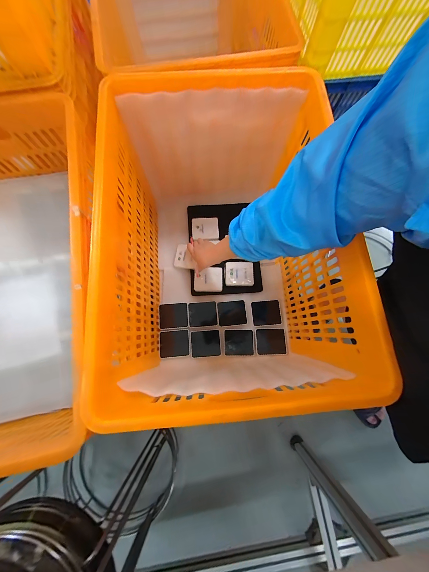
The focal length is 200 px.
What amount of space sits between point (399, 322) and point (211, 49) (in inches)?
51.52

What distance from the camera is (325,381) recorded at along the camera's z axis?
0.363 m

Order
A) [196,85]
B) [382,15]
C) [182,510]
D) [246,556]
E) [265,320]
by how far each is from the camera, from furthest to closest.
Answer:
1. [265,320]
2. [182,510]
3. [246,556]
4. [382,15]
5. [196,85]

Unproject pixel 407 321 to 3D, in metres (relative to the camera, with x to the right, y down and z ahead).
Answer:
(0.356, 0.066, 0.375)

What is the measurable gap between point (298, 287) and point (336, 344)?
7.60 inches

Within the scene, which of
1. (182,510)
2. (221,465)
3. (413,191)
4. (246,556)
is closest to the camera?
(413,191)

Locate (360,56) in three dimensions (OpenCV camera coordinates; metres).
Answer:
(0.425, -0.671, 0.593)

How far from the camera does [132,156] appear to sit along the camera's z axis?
1.897 feet

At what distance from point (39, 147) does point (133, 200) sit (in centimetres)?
24.7

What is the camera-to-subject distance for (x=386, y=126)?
0.176 m

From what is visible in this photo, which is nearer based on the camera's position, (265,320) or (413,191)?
(413,191)

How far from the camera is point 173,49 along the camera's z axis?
2.932 ft

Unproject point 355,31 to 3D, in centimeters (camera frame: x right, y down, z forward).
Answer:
(37.5, -67.7, 54.2)

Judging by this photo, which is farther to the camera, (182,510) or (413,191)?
(182,510)

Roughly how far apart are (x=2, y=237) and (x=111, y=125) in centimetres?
42.0

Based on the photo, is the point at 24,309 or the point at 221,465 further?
the point at 221,465

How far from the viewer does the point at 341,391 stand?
32.2 cm

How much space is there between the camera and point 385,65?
0.617m

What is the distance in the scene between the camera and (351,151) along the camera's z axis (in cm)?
21.5

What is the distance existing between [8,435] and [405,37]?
4.437 feet

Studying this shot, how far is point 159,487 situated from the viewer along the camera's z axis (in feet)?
2.389

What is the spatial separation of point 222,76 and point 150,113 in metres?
0.180

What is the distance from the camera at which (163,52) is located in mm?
894
